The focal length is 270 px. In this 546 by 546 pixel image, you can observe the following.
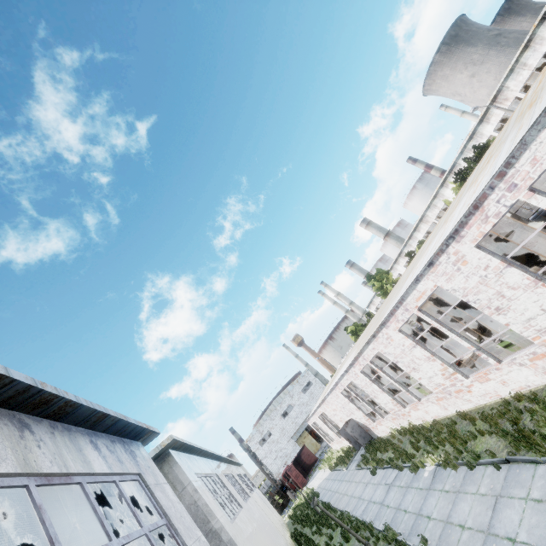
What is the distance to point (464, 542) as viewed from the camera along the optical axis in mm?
7477

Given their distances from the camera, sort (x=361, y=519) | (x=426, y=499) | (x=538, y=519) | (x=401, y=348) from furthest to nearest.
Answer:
1. (x=361, y=519)
2. (x=401, y=348)
3. (x=426, y=499)
4. (x=538, y=519)

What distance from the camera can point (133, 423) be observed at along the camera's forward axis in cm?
639

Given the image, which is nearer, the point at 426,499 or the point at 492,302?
the point at 492,302

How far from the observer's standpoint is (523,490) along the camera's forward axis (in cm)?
693

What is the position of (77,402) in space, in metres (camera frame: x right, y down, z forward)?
(-3.22, 2.12, 4.48)

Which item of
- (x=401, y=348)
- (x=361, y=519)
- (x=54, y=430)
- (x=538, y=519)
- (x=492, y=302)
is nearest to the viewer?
(x=54, y=430)

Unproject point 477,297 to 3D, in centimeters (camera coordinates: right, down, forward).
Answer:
(653, 78, 873)

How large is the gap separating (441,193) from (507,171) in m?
40.3

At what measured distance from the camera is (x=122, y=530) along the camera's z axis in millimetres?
6219

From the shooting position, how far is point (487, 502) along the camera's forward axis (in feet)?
25.1

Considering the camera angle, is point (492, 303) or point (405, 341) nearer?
point (492, 303)

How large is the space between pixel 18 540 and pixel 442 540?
11214 millimetres

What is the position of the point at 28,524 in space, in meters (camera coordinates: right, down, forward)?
(-5.40, 5.55, 6.03)

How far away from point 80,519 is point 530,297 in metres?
12.7

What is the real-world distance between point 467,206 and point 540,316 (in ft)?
12.4

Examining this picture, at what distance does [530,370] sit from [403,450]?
896cm

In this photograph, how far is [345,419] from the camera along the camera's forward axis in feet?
83.0

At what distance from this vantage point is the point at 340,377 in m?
20.2

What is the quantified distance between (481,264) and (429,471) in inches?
363

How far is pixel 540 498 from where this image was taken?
639cm

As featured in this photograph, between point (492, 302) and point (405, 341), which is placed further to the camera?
point (405, 341)

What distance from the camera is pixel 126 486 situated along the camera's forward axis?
21.9 ft
